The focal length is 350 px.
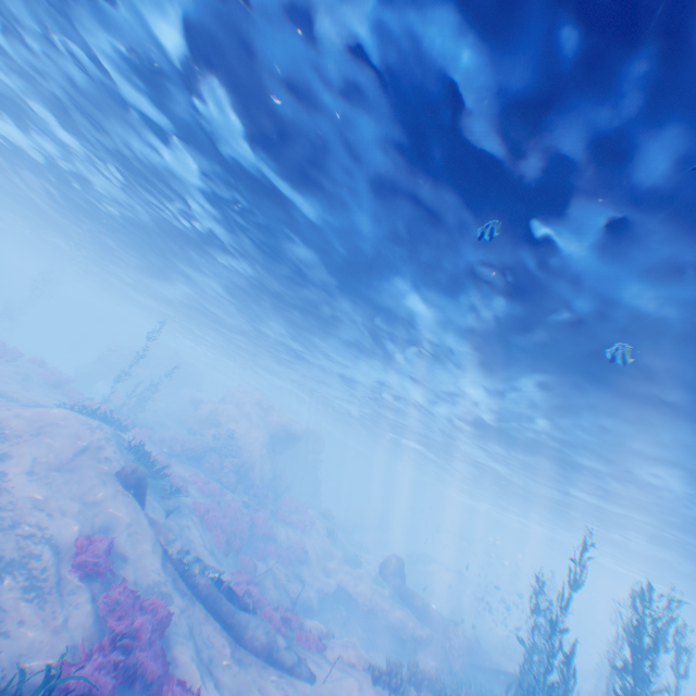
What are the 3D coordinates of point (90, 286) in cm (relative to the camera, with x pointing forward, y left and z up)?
(5512, 4074, 973)

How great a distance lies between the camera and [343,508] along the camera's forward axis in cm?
6706

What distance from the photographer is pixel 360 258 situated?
1198 centimetres

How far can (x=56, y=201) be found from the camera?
2395 cm

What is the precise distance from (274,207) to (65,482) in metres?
12.0

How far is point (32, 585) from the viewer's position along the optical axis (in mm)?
8516

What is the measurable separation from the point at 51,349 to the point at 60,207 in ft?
217

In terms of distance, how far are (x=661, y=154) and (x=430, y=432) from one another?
25521 mm

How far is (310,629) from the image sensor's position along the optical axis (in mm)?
14594

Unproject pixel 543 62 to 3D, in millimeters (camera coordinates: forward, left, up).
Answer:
(5219, -2927, 4281)

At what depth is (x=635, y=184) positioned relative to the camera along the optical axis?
19.7 feet

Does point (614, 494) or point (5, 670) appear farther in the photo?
point (614, 494)

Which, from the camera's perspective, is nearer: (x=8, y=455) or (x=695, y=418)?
(x=695, y=418)

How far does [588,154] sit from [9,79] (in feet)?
64.1

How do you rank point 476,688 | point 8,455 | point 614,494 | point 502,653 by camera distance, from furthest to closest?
1. point 502,653
2. point 614,494
3. point 476,688
4. point 8,455

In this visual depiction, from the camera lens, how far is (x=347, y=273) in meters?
13.3

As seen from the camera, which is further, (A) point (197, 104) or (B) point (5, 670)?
(A) point (197, 104)

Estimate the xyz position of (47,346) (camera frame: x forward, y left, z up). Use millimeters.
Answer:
(75750, 65453, 355)

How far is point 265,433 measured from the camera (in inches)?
1243

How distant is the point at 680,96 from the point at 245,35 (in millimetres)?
7652

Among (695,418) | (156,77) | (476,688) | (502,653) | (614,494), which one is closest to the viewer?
(156,77)

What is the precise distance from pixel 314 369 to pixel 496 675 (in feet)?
72.7

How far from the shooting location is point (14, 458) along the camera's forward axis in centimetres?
1190
